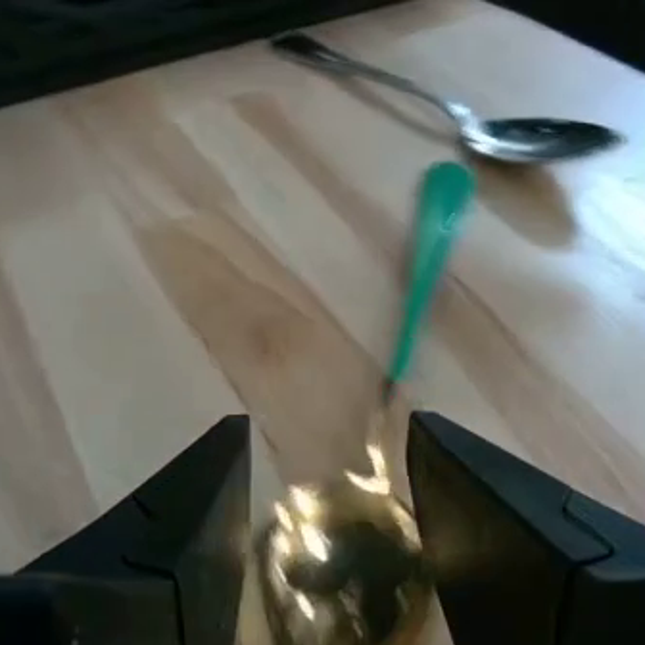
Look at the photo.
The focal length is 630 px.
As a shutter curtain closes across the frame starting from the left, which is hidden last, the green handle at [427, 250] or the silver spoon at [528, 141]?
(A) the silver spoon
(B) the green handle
A
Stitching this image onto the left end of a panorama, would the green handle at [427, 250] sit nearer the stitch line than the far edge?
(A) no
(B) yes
B
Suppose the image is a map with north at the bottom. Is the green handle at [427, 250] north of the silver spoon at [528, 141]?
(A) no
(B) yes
B
